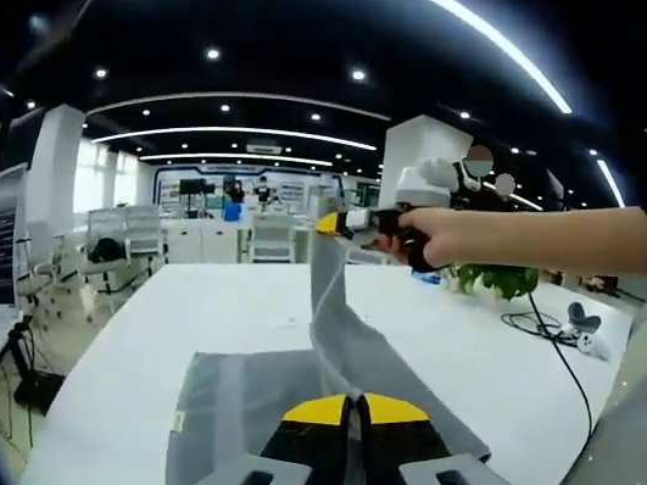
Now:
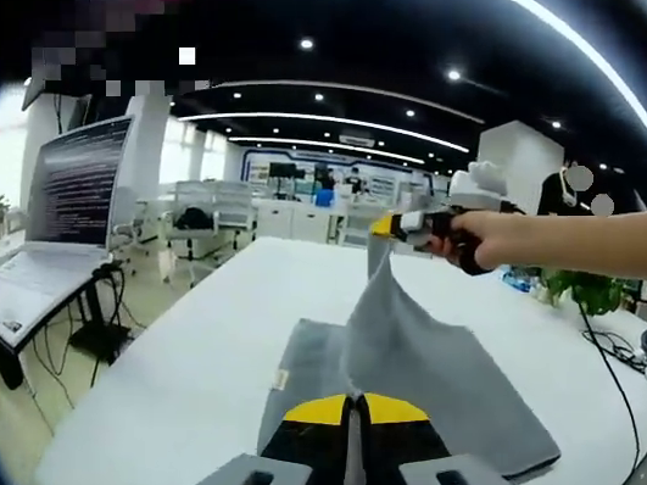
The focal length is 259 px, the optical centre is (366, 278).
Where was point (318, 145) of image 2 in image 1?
[227, 157]
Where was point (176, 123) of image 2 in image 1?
[88, 146]
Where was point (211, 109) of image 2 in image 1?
[122, 128]
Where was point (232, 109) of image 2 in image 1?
[142, 126]
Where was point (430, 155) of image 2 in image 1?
[338, 156]
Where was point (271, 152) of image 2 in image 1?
[181, 169]
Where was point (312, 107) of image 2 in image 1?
[219, 119]
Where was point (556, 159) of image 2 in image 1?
[464, 148]
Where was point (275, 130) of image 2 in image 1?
[184, 146]
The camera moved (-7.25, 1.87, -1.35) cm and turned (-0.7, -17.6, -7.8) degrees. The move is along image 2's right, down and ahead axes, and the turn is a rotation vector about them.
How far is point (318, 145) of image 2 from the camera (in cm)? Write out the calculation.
Match in image 1: (227, 157)
Lens distortion: too large to triangulate
Depth ≈ 506.5 cm
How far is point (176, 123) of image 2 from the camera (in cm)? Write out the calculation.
Match in image 1: (88, 146)
Lens distortion: too large to triangulate
Depth ≈ 349.1 cm
